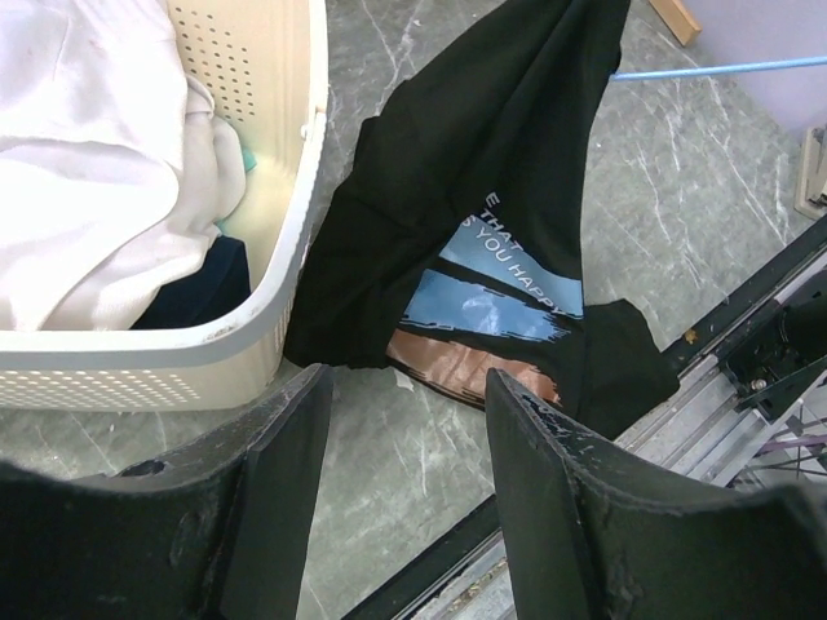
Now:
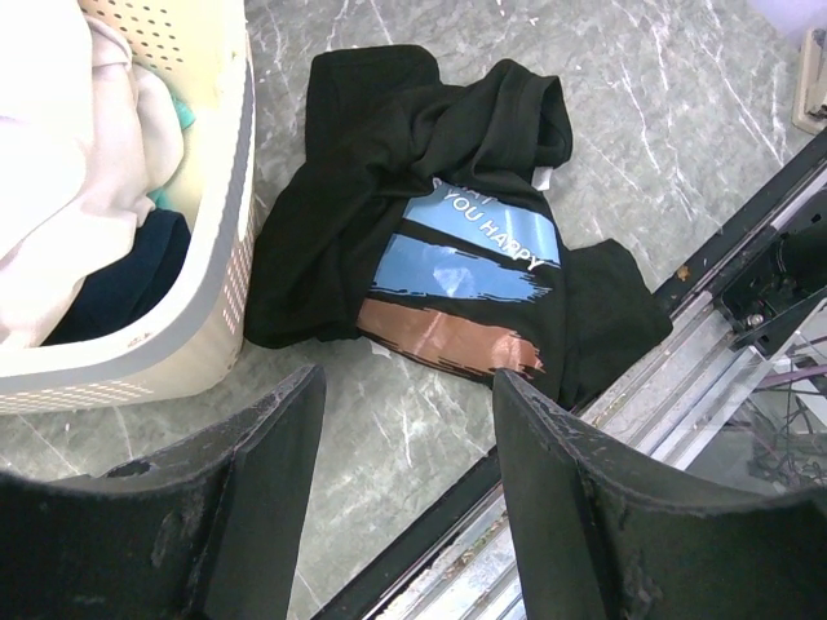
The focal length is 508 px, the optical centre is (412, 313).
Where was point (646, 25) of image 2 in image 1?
[661, 113]
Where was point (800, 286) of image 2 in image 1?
[802, 356]
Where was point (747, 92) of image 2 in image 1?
[752, 178]
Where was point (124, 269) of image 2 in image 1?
[192, 284]
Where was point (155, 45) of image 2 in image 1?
[233, 100]
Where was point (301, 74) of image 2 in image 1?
[351, 133]
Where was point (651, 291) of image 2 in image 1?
[660, 350]
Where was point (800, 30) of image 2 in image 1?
[801, 128]
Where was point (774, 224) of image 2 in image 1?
[778, 297]
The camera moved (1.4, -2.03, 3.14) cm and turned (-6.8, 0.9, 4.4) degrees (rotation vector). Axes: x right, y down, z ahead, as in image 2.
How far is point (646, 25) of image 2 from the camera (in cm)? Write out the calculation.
In image 1: (661, 113)
Lens distortion: small
Corrected for the turn = (661, 113) rotated by (6.8, -0.9, -4.4) degrees = (646, 22)
Disparity in y = 22 - 25 = -3 px, too small to triangulate
Estimated depth: about 54.3 cm
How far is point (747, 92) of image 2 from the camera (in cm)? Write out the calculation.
In image 1: (752, 178)
Lens distortion: small
Corrected for the turn = (752, 178) rotated by (6.8, -0.9, -4.4) degrees = (741, 86)
Disparity in x = 741 - 747 = -6 px, too small to triangulate
Estimated depth: about 54.3 cm
